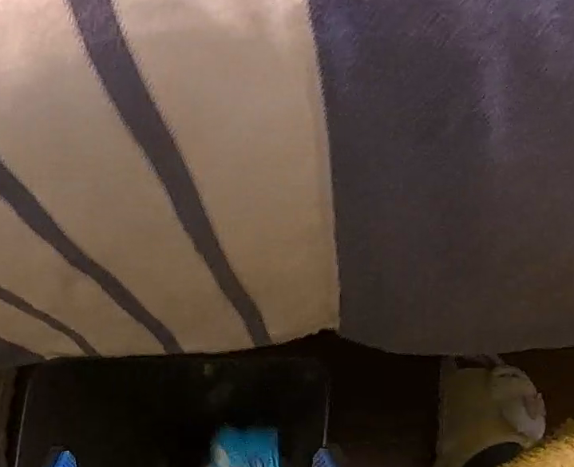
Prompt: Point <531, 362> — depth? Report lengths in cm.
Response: Approximately 42.8 cm.

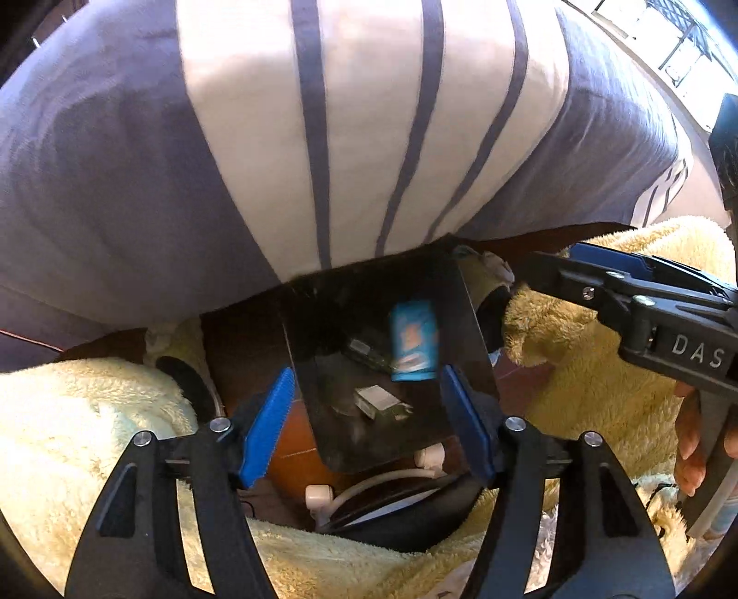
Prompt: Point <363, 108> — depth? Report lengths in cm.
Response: Approximately 10.8 cm.

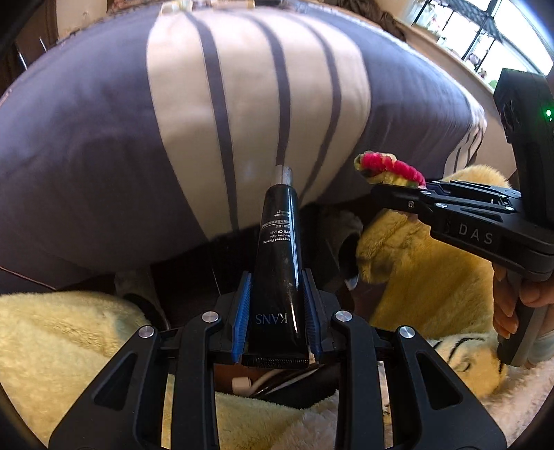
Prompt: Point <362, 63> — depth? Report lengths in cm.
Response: Approximately 16.6 cm.

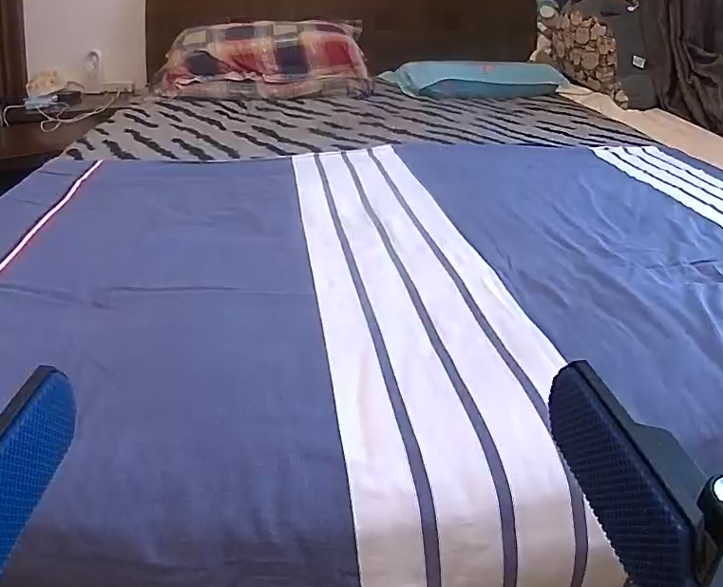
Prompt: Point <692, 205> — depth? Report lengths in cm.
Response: Approximately 90.2 cm.

